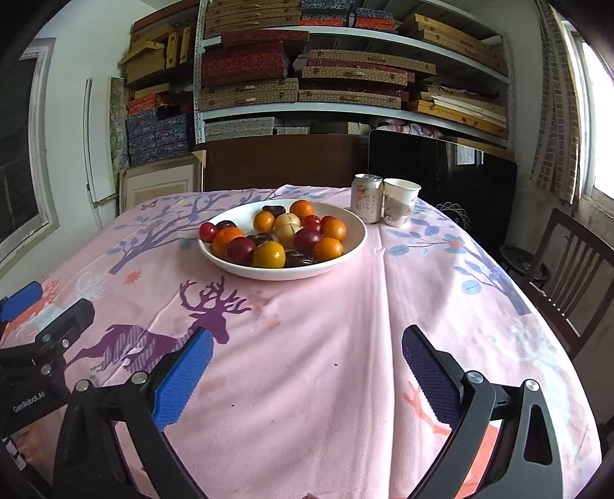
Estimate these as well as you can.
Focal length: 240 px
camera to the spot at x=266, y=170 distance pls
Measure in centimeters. Maybe 115.2 cm.
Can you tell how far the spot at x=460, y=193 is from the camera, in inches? 41.1 in from the camera.
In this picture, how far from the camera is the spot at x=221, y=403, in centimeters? Around 15.4 cm.
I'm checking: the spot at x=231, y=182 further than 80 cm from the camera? Yes.
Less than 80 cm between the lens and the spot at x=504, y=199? No.
